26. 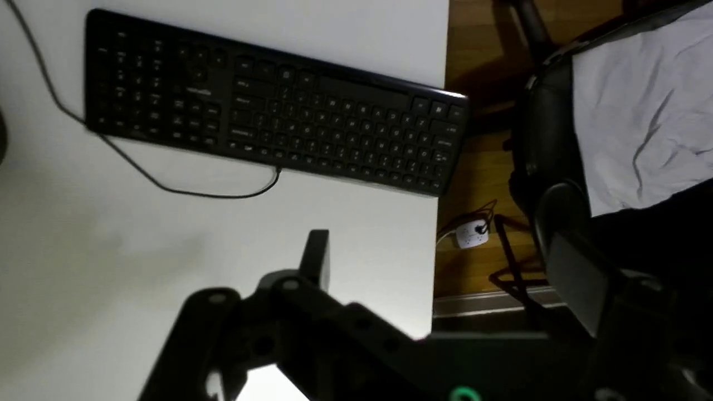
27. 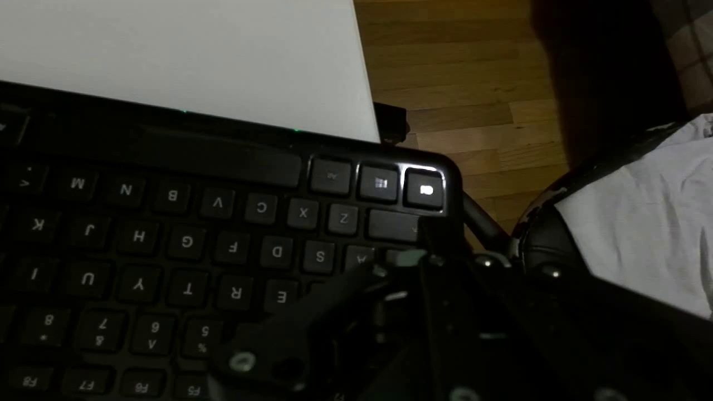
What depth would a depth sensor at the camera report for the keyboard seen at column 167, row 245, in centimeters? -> 17.5 cm.
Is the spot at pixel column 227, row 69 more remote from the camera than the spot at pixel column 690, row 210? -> No.
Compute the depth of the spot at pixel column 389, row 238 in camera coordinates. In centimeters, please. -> 19.8 cm.
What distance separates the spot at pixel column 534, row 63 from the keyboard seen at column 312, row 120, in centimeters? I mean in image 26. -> 86.3 cm.
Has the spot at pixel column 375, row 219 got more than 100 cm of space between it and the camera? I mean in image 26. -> No.
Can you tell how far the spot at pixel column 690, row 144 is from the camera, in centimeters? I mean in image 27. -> 60.6 cm.
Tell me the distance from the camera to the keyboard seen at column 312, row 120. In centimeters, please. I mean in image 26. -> 50.0 cm.
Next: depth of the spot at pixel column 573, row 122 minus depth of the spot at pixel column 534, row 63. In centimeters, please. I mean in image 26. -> -30.3 cm.
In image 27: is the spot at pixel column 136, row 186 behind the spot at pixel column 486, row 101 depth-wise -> No.
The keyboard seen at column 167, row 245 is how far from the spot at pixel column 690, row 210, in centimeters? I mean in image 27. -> 66.6 cm.
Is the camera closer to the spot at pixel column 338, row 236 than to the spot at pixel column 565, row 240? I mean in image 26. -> No.
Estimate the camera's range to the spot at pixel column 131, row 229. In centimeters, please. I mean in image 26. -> 56.0 cm.
